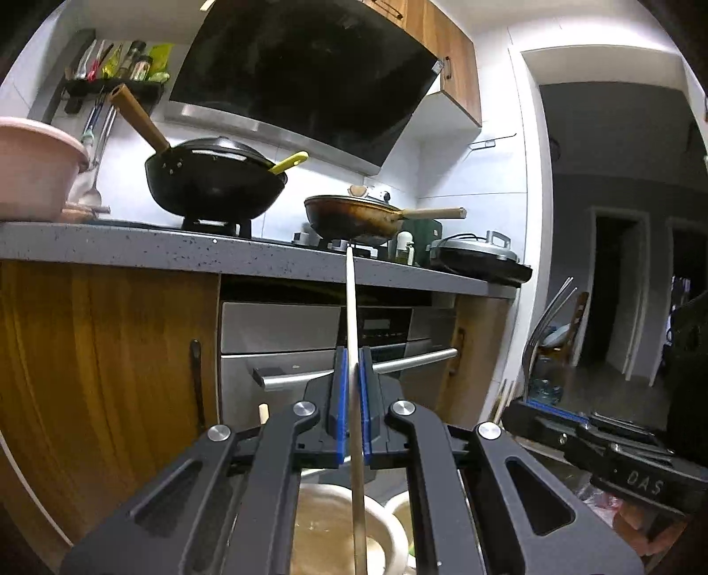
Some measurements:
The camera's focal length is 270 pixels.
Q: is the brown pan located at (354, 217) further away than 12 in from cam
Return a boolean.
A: True
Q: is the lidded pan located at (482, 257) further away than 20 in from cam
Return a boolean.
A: True
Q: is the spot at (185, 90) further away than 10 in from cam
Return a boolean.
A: True
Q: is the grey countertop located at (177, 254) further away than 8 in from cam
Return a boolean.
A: True
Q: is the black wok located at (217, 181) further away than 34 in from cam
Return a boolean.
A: False
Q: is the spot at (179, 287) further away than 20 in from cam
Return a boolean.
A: False
